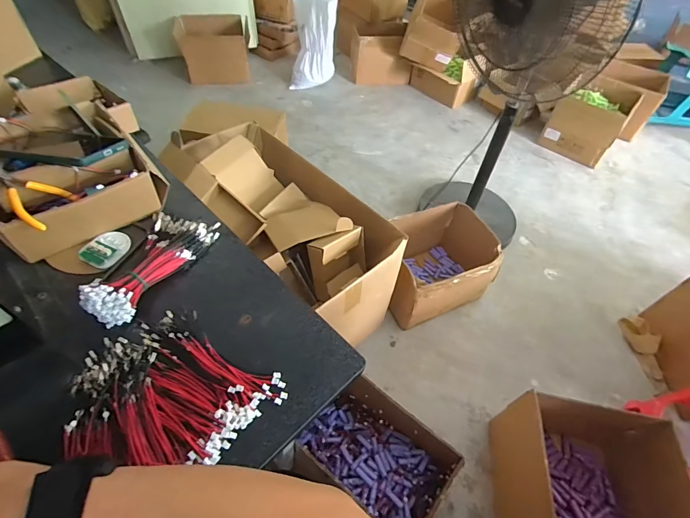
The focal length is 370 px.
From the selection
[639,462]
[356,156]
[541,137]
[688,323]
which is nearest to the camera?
[639,462]

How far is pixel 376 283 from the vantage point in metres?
0.966

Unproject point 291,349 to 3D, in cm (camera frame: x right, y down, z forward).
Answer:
(-6.3, 10.6, 43.8)

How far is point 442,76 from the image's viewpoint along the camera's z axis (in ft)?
8.077

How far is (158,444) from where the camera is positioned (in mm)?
359

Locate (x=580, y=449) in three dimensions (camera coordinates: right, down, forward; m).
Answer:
(0.695, 0.563, 1.098)

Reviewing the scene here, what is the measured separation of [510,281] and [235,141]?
1.159 m

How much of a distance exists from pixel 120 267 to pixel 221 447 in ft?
0.913

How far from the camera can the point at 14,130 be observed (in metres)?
0.558

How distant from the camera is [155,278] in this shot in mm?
471

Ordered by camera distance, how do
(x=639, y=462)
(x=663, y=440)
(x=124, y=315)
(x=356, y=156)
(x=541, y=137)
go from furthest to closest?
(x=541, y=137), (x=356, y=156), (x=639, y=462), (x=663, y=440), (x=124, y=315)

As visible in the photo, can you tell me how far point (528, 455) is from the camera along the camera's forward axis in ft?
2.808

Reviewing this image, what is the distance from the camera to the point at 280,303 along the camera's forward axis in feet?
1.567

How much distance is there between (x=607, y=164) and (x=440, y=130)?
0.984m

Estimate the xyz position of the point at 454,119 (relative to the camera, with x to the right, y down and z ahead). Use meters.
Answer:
(0.699, -0.894, 2.374)

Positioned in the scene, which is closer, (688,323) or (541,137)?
(688,323)

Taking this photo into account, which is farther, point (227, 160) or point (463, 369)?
point (463, 369)

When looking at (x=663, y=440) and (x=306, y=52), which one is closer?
(x=663, y=440)

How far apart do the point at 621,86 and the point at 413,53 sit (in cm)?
125.1

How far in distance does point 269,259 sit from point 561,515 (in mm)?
1005

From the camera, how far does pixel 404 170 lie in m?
1.992

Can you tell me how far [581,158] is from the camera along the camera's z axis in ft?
7.206

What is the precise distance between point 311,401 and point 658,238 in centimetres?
225.7
